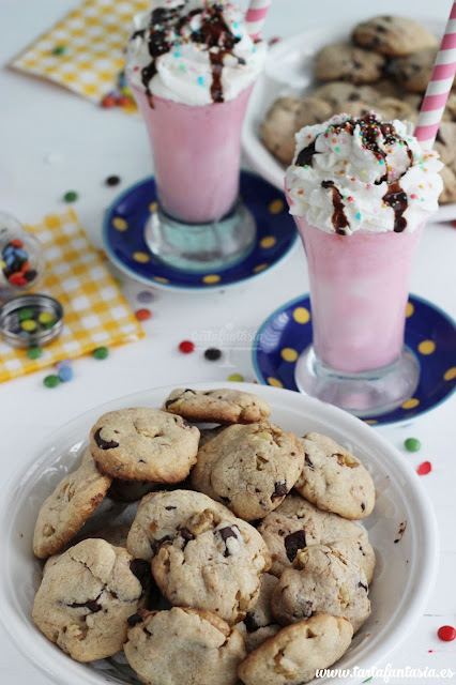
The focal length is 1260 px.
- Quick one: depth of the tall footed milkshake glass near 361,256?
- ~76.6 centimetres
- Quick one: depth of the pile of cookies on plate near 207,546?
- ~62.5 centimetres
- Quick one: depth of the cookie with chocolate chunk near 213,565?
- ~62.1 centimetres
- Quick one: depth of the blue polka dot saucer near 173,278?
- ~94.6 centimetres
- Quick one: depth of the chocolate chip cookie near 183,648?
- ~60.1 centimetres
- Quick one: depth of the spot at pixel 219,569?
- ~61.8 centimetres
